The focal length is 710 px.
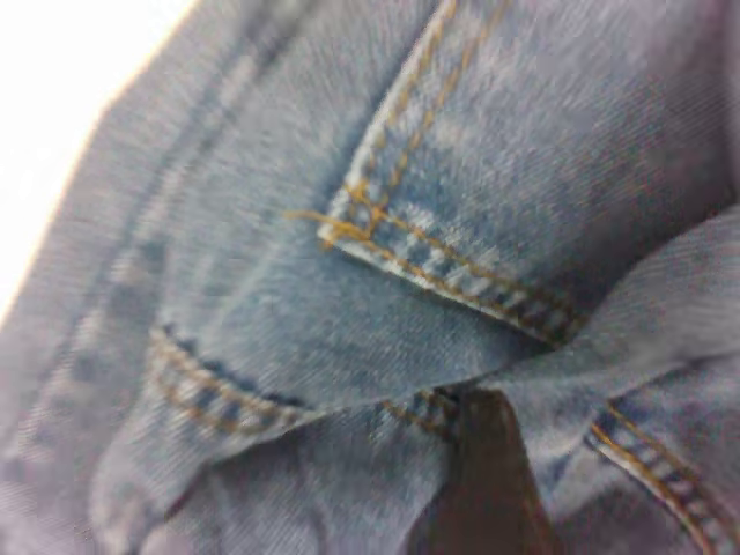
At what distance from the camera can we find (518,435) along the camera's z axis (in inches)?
4.25

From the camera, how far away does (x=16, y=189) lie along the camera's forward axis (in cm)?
16.6

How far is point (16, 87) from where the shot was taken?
16.2 cm

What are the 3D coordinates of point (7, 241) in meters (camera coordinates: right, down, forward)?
(-0.087, -0.011, 0.168)

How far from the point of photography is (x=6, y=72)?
162 mm

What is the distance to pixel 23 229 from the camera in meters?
0.167

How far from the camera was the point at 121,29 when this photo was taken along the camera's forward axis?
0.159 metres

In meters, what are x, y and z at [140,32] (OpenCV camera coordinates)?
(-0.053, -0.056, 0.159)

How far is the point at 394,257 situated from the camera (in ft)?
0.437

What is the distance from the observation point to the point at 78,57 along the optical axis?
0.161m

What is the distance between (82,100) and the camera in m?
0.162

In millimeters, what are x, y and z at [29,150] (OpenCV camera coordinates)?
(-80, -31, 164)
